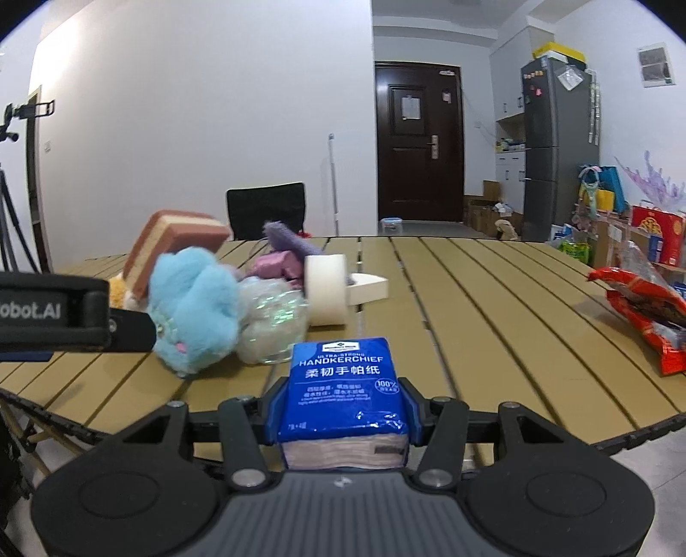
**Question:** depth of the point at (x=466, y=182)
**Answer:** 3.74 m

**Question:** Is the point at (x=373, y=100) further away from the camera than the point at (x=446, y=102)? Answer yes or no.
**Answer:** no

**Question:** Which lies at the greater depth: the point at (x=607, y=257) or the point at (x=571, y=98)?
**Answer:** the point at (x=571, y=98)

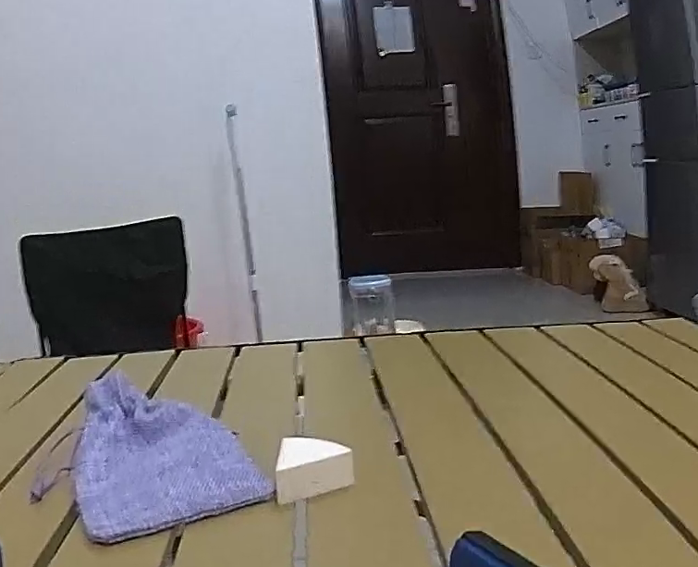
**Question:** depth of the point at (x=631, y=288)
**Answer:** 3.05 m

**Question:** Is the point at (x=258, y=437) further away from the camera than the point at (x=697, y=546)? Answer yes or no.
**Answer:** yes

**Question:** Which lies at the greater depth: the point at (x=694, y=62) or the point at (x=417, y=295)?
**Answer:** the point at (x=417, y=295)

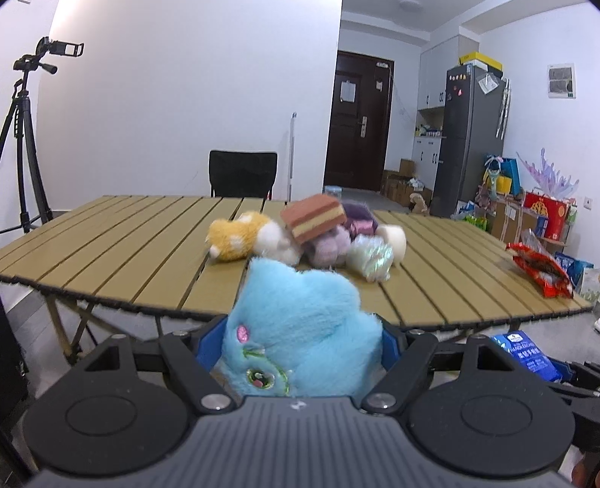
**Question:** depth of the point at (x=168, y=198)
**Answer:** 0.75 m

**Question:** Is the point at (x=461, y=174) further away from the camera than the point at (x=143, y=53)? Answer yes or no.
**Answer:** yes

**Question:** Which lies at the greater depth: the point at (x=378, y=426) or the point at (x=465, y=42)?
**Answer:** the point at (x=465, y=42)

